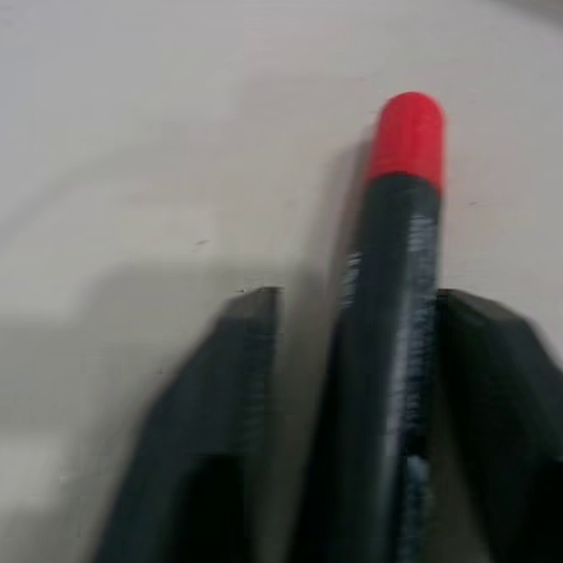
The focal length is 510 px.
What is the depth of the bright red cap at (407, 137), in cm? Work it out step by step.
Physical size: about 1.6 cm
Edge pixels: (375, 134), (441, 142)
Apparent size = sqrt((441 - 375)^2 + (142 - 134)^2) = 66 px
Depth = focal length * physical size / apparent size = 510 * 1.6 / 66 = 12.4 cm
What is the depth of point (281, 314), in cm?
10.3
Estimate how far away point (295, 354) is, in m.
0.097
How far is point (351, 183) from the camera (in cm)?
12.1
